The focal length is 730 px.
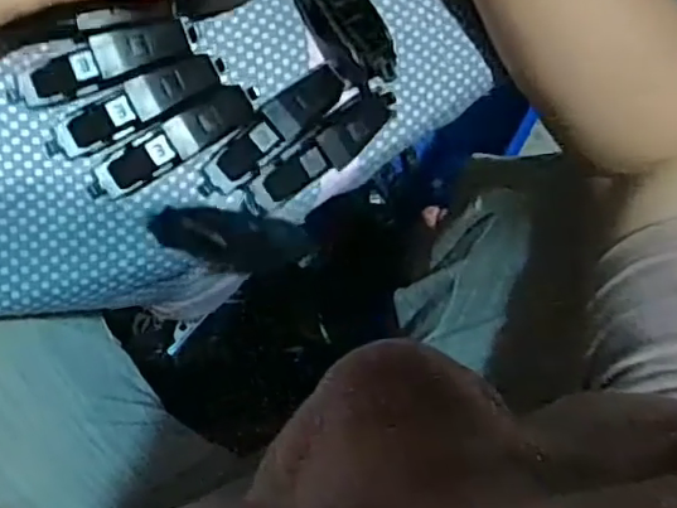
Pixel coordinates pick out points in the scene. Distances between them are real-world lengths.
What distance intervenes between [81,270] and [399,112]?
0.522ft

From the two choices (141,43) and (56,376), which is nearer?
(141,43)

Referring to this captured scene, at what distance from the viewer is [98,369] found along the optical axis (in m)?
0.418

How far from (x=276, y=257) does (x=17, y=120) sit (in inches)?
28.42

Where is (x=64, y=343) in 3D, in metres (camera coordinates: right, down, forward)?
(-0.151, 0.049, 0.394)

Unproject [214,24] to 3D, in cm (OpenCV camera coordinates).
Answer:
(-5.5, -10.1, 32.3)

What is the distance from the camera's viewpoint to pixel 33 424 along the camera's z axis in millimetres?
359

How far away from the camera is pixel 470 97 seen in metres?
0.355

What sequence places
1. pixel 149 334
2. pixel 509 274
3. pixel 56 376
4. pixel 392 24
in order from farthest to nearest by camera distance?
pixel 149 334 → pixel 509 274 → pixel 56 376 → pixel 392 24

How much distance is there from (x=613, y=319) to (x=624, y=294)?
12mm

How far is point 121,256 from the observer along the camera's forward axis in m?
0.307

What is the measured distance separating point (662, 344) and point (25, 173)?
0.269 m

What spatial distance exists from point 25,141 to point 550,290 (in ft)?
0.972

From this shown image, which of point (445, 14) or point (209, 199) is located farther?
point (445, 14)

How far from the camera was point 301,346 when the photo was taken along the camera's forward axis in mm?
1049

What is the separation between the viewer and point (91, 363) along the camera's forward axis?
41.3 centimetres

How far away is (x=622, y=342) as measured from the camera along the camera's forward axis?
0.316 m

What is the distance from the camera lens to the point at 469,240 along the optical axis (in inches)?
19.31

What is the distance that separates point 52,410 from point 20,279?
0.352 ft

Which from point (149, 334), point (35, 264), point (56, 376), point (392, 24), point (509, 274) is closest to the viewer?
point (35, 264)

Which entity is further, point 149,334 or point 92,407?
point 149,334

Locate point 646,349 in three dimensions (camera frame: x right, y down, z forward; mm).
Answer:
(124, 39, 302)

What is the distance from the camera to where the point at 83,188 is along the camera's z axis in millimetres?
305
